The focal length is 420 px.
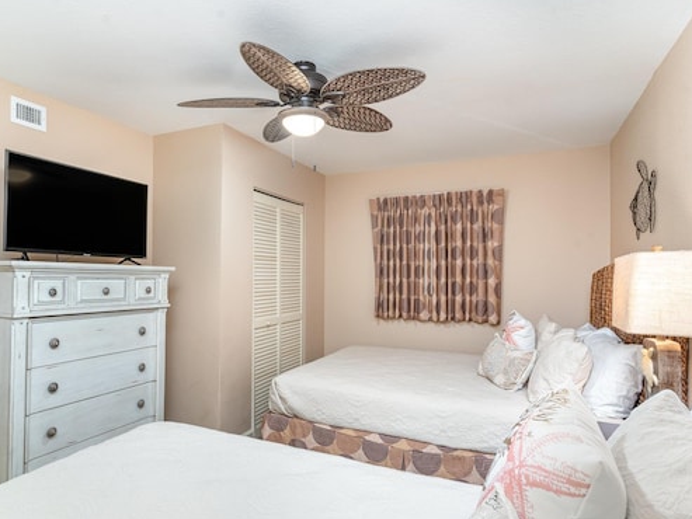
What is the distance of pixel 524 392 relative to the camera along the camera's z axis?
8.00ft

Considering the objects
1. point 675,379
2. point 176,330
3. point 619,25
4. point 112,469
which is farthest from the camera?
point 176,330

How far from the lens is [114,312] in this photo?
7.67 ft

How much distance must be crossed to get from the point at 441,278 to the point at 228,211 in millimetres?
2102

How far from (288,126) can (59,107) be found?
1667mm

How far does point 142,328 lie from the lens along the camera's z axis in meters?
2.51

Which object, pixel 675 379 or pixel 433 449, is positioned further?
pixel 433 449

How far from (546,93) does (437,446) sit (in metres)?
2.16

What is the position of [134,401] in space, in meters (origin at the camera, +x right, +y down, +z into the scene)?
(-1.30, 0.87, 2.42)

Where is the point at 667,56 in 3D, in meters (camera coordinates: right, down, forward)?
(1.54, -0.98, 2.18)

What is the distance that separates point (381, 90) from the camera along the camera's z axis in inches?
72.9

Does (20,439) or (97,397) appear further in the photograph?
(97,397)

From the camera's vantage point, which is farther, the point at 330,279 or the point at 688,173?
the point at 330,279

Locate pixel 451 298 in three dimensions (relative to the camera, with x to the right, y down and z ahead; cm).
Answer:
(98, 37, 399)

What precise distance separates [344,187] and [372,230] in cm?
60

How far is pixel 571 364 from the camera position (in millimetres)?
2115

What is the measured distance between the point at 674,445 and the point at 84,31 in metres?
2.50

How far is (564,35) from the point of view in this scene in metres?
2.02

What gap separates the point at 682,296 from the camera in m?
1.44

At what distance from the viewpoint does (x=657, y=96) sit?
7.70 ft

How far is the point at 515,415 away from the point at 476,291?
1878 millimetres

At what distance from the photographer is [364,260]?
442 cm

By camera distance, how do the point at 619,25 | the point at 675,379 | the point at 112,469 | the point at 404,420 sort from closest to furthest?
the point at 112,469 < the point at 675,379 < the point at 619,25 < the point at 404,420
